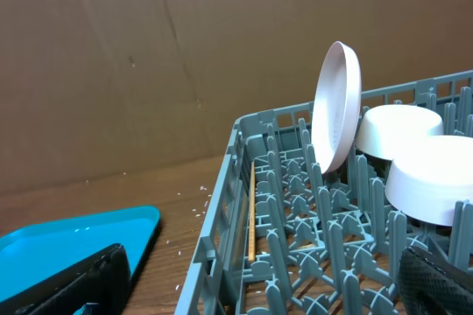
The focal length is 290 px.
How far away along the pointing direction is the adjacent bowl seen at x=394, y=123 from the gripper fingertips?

~28.3cm

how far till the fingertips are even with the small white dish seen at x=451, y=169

~16.3cm

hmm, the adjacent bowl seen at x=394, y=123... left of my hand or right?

right

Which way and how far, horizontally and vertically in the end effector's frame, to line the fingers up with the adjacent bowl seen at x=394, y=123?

right by 16.9cm, then down by 4.3cm

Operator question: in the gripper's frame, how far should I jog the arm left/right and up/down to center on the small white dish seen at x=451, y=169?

right by 17.4cm, then down by 4.9cm

